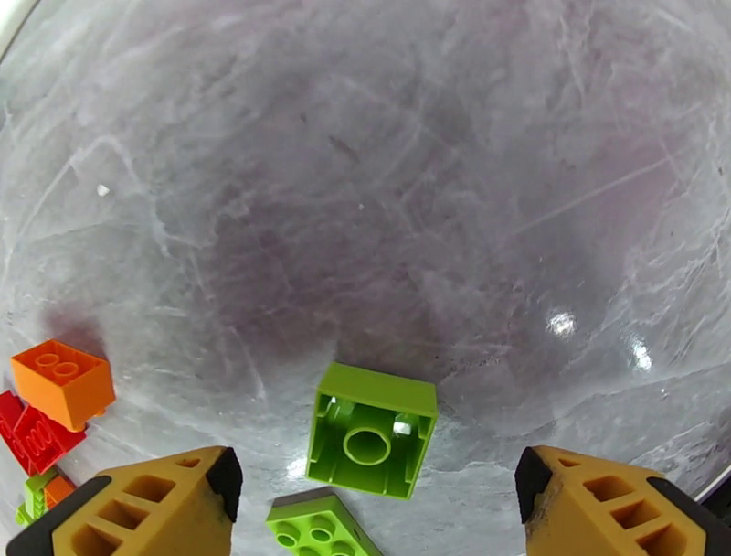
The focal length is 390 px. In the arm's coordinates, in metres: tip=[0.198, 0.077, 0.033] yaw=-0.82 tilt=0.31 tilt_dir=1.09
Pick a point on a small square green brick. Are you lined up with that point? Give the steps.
Small square green brick: pixel (373, 443)
Going straight down, the gripper lands at: (386, 453)
Gap right in the picture ≈ -0.004 m
Gap up in the picture ≈ 0.001 m
Picture right, in the arm's axes = (cos(yaw), sin(yaw)) = (cos(-0.82), sin(-0.82)) = (0.682, -0.731)
Picture up, in the arm's axes = (-sin(yaw), cos(yaw)) = (0.731, 0.682)
Move = gap right · picture right + gap up · picture up = -0.004 · (0.682, -0.731) + 0.001 · (0.731, 0.682) = (-0.002, 0.004) m
New position = tip + move = (0.198, 0.077) + (-0.002, 0.004) = (0.196, 0.081) m
Length of the move = √((-0.002)² + 0.004²) = 0.004 m
Lined up (within 0.02 m)? 0.004 < 0.02, so yes
